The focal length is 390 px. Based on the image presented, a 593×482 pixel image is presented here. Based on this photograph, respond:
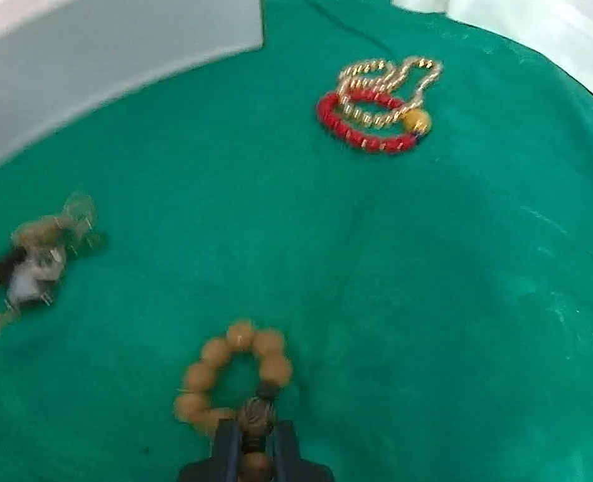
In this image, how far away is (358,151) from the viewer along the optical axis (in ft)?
0.730

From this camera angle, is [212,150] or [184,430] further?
[212,150]

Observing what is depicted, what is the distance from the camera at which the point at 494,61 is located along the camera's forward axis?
1.059 feet

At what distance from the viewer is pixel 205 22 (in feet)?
0.879

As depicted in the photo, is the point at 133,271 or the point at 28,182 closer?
the point at 133,271

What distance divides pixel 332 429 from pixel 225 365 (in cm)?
4.8

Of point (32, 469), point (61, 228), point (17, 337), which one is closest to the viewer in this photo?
point (32, 469)

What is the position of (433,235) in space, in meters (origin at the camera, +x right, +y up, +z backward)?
(0.068, 0.005, -0.184)

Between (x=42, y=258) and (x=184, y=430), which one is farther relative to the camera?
(x=42, y=258)

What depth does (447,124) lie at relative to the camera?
24.5cm

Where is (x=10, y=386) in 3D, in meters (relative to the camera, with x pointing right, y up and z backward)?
(-0.130, -0.060, -0.131)

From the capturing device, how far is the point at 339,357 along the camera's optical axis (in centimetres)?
14.5

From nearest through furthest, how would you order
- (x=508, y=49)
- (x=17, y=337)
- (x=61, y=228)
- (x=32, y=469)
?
(x=32, y=469), (x=17, y=337), (x=61, y=228), (x=508, y=49)

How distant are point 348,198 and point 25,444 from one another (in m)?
0.192

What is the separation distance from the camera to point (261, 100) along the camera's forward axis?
25.7 centimetres

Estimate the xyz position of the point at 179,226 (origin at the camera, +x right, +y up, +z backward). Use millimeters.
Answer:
(-57, 9, -186)

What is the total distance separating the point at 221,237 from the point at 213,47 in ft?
0.649

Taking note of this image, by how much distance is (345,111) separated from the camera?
24.2 cm

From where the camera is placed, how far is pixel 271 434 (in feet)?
0.370

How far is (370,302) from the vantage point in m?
0.160

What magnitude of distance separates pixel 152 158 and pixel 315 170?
97 millimetres

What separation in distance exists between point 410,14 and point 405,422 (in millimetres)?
439

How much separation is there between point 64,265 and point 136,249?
0.039 meters
